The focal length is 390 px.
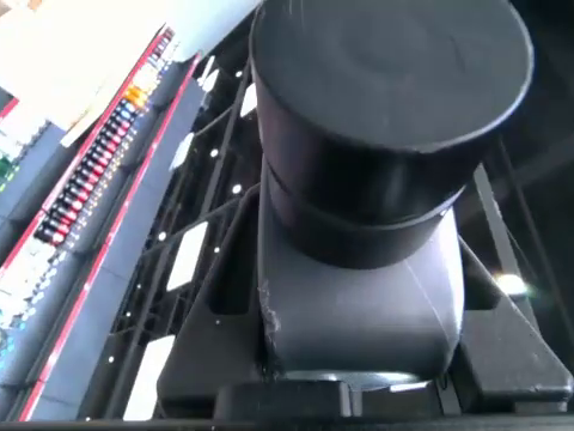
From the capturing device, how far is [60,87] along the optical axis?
0.795 m

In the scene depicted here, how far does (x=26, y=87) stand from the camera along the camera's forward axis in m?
0.783

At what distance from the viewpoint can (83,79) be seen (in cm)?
88.4

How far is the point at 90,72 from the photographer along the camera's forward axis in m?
0.908

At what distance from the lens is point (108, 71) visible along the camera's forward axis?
929 mm
